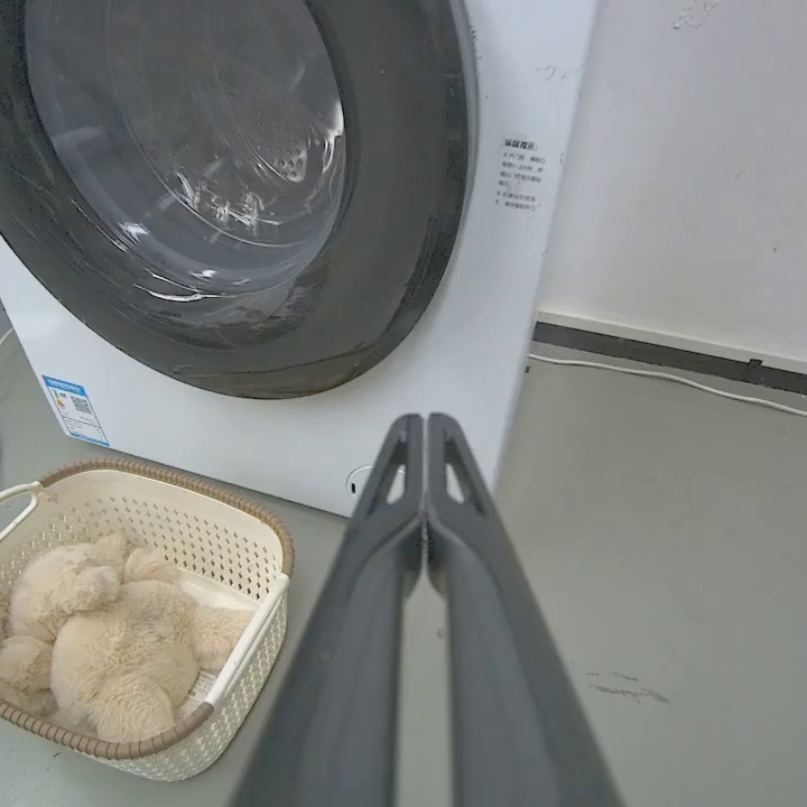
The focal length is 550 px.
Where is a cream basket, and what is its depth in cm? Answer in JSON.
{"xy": [103, 497], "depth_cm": 59.8}
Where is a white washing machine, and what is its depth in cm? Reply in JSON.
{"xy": [252, 172], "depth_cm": 48.7}
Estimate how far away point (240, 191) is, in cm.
50.2
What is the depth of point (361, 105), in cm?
36.6
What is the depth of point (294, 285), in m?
0.487
